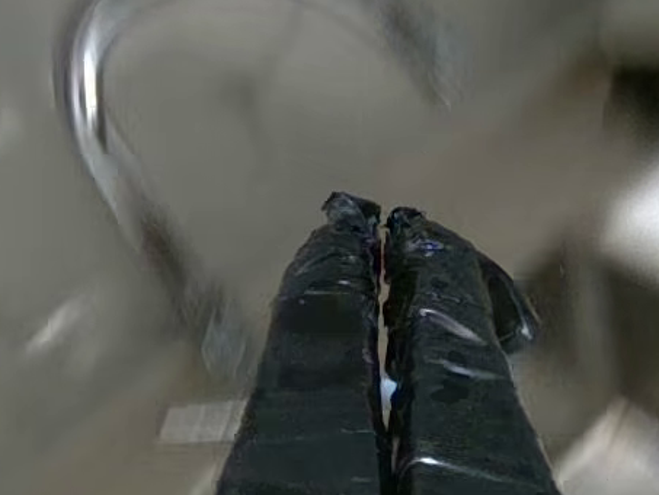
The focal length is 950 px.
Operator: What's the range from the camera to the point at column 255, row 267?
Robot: 66 cm.
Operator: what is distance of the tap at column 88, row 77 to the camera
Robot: 46 cm.
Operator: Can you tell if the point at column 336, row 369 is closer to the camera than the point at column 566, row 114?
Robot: Yes.
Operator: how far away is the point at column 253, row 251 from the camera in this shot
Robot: 65 cm.
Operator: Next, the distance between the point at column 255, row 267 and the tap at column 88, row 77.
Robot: 23 cm.
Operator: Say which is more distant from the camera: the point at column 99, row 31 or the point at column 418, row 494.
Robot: The point at column 99, row 31.
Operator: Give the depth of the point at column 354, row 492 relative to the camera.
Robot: 8 cm.
